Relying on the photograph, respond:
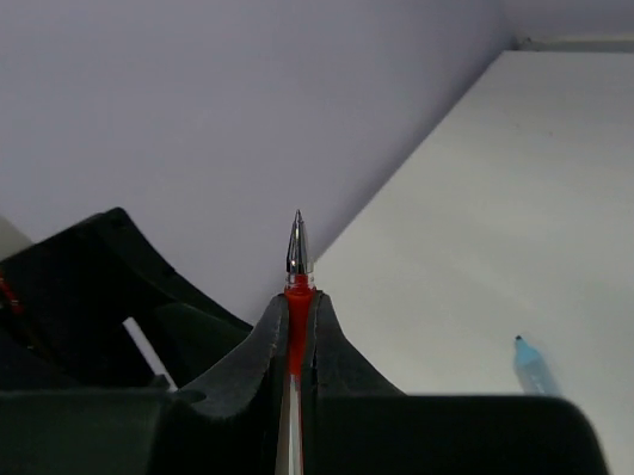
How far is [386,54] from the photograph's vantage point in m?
0.65

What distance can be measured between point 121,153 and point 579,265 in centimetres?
49.8

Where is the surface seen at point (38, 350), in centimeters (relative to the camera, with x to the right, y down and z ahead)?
(-9.6, 3.9, 16.2)

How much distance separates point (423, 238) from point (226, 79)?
1.004 feet

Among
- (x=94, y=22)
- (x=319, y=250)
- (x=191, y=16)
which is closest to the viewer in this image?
(x=94, y=22)

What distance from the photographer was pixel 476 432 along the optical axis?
0.104 ft

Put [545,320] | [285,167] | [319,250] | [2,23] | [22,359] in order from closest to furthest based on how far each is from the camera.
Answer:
[22,359]
[545,320]
[2,23]
[285,167]
[319,250]

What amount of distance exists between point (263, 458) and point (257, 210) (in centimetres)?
59.4

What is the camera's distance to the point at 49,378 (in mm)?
150

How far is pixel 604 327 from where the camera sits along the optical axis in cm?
38.5

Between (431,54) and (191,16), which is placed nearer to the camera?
(191,16)

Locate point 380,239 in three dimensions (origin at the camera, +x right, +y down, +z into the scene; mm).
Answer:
(84, 3, 630)

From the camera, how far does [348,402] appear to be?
0.111ft

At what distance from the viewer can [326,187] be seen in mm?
681

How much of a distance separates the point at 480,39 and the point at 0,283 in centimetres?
72.4

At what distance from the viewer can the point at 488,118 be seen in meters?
0.65

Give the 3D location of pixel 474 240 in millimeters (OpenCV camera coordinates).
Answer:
(177, 3, 529)

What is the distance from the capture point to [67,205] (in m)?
0.54

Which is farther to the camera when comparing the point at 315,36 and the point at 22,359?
the point at 315,36

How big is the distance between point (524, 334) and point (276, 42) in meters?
0.43

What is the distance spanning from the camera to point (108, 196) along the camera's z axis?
1.816 ft

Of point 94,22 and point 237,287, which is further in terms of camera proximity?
point 237,287

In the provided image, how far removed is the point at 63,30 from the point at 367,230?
1.391 ft
